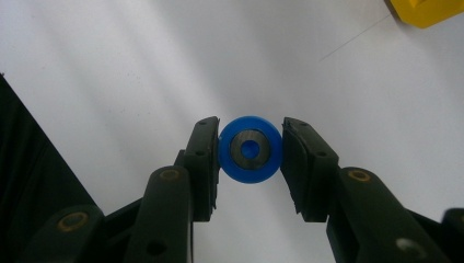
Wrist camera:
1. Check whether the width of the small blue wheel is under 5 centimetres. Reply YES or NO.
YES.
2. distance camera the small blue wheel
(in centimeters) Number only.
8.9
